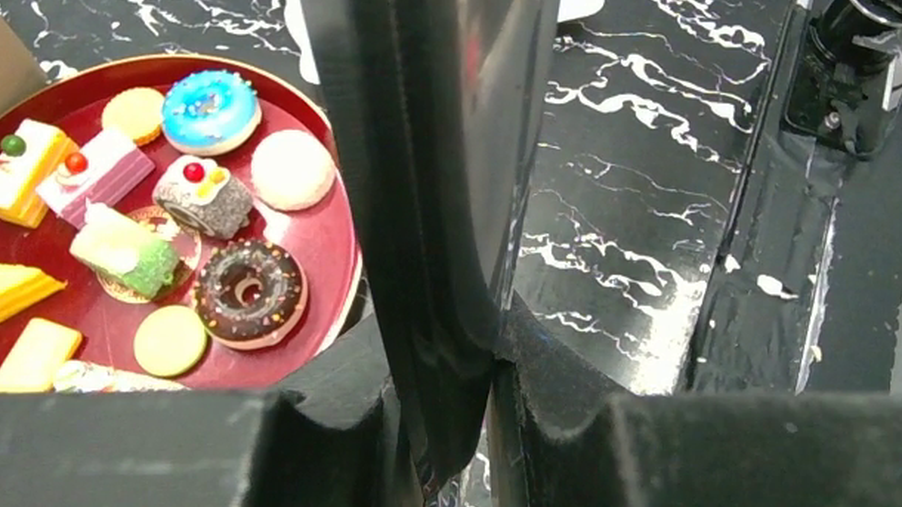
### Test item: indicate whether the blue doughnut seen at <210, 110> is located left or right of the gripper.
left

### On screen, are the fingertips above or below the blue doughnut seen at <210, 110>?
below

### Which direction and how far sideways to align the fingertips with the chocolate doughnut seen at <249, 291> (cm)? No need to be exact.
left 13 cm

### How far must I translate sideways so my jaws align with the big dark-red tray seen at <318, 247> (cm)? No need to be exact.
left 10 cm

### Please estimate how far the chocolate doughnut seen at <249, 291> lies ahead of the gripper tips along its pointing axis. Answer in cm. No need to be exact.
13 cm

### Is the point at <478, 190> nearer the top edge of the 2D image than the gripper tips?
yes

